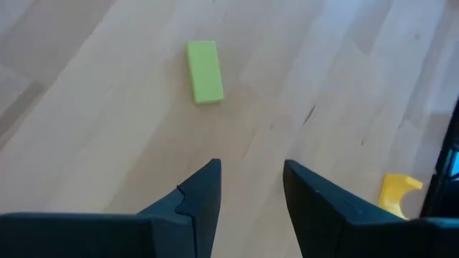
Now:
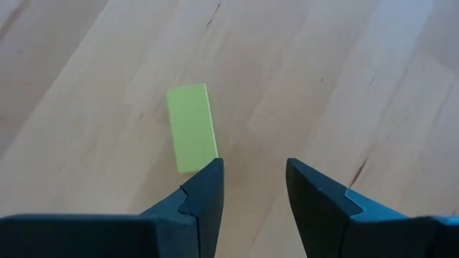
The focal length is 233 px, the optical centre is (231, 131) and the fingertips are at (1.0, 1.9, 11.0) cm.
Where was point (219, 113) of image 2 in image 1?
[223, 65]
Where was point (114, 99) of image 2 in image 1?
[145, 48]
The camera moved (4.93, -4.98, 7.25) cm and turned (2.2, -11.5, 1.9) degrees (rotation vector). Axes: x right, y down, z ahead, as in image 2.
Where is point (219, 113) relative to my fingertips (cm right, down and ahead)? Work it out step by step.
In image 1: (223, 65)
Lens distortion: small
Without the rotation = (223, 65) rotated by (-2.2, 11.5, -1.9) degrees = (268, 73)
Parallax in x = 268 - 219 = 49 px
Pixels from centre = 268 - 231 = 37 px
Depth = (focal length * move right - pixels from centre * move ahead) / parallax = (233 * 4.93 - 37 * 7.25) / 49 = (1148.69 - 268.25) / 49 = 880.44 / 49 = 18.0 cm
Right of the camera = (x - centre x) * depth / focal length = (219 - 231) * 18.0 / 233 = -0.9 cm
Down from the camera = (y - centre y) * depth / focal length = (113 - 131) * 18.0 / 233 = -1.4 cm
Offset = (right, down, depth) - fingertips = (-0.9, -1.4, 18.0) - (1.0, 1.9, 11.0) = (-1.9, -3.3, 7.0) cm
Between the fingers? no
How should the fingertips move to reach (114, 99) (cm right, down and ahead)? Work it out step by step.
In image 1: (145, 48)
Lens distortion: small
Without the rotation = (145, 48) rotated by (-2.2, 11.5, -1.9) degrees = (193, 64)
Parallax in x = 193 - 114 = 79 px
Pixels from centre = 193 - 231 = -38 px
Depth = (focal length * move right - pixels from centre * move ahead) / parallax = (233 * 4.93 - (-38) * 7.25) / 79 = (1148.69 - (-275.5)) / 79 = 1424.19 / 79 = 18.0 cm
Right of the camera = (x - centre x) * depth / focal length = (114 - 231) * 18.0 / 233 = -9.0 cm
Down from the camera = (y - centre y) * depth / focal length = (99 - 131) * 18.0 / 233 = -2.5 cm
Offset = (right, down, depth) - fingertips = (-9.0, -2.5, 18.0) - (1.0, 1.9, 11.0) = (-10.0, -4.4, 7.0) cm
Between the fingers? no
